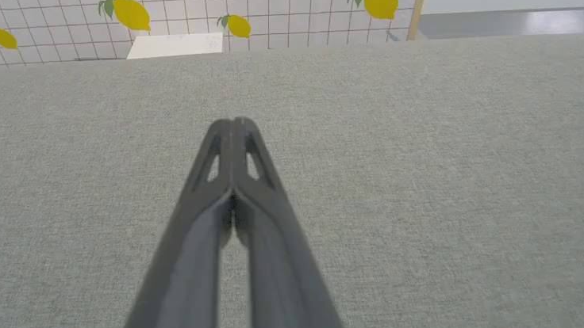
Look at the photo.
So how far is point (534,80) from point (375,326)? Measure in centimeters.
Roughly 30.2 cm in a straight line.

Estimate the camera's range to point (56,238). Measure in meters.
Looks like 0.252 m.

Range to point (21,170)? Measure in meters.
It's roughly 0.292 m from the lens.

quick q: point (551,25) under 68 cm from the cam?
nope

